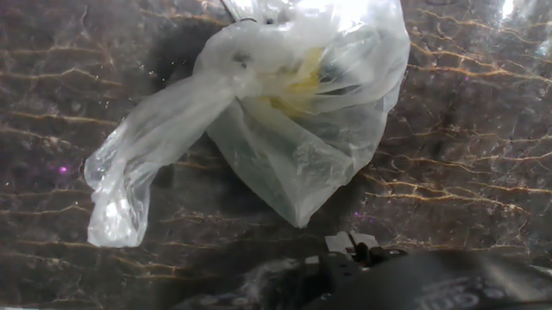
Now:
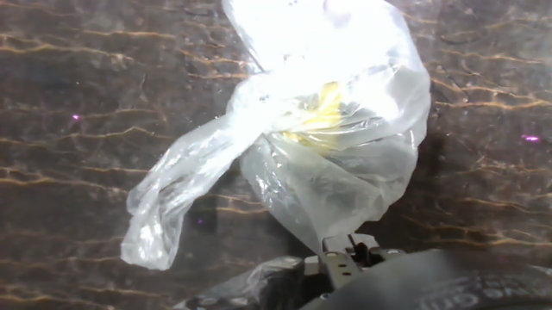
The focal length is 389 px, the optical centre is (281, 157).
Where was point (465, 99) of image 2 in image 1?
[434, 63]
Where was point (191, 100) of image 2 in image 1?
[144, 42]
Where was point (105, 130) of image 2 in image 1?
[37, 70]
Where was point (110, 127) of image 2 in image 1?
[44, 66]
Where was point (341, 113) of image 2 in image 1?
[320, 79]
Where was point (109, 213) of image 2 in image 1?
[48, 164]
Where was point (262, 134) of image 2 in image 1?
[236, 98]
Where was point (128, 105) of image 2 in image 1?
[65, 42]
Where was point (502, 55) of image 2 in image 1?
[475, 21]
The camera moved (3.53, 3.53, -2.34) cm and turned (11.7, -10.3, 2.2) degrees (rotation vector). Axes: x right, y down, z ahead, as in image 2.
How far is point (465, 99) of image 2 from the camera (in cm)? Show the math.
Match in image 1: (434, 63)
Lens distortion: small
Without the rotation = (434, 63) rotated by (-11.7, 10.3, -2.2) degrees = (513, 132)
Shift in x = 513 - 465 = 48 px
Pixels from centre = 513 - 281 = 232 px
Depth = (focal length * move right - pixels from centre * move ahead) / shift = (389 * 3.53 - 232 * (-2.34)) / 48 = (1373.17 - (-542.88)) / 48 = 1916.05 / 48 = 39.9 cm
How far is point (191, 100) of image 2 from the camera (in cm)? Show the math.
Match in image 1: (144, 42)
Lens distortion: small
Without the rotation = (144, 42) rotated by (-11.7, 10.3, -2.2) degrees = (220, 131)
Shift in y = 131 - 100 = 31 px
Pixels from centre = 131 - 157 = -26 px
Depth = (focal length * move down - pixels from centre * move ahead) / shift = (389 * 3.53 - (-26) * (-2.34)) / 31 = (1373.17 - 60.84) / 31 = 1312.33 / 31 = 42.3 cm
